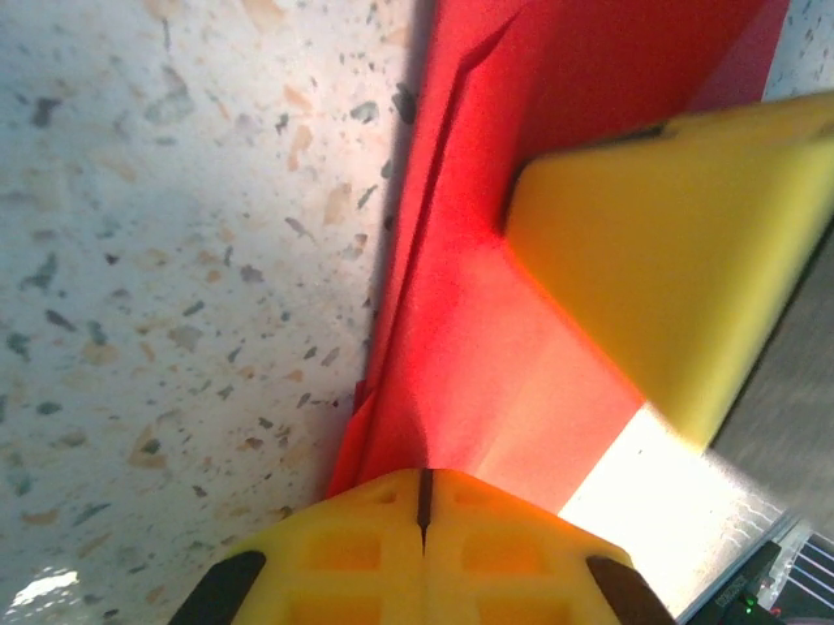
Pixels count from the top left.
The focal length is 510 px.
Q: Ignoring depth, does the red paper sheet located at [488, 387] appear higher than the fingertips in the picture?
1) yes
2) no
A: 1)
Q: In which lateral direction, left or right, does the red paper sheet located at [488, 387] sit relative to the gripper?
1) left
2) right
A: 2)
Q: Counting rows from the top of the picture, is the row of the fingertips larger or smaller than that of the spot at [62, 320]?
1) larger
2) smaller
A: 1)
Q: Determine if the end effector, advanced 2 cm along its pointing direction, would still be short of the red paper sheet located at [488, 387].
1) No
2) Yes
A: 1)
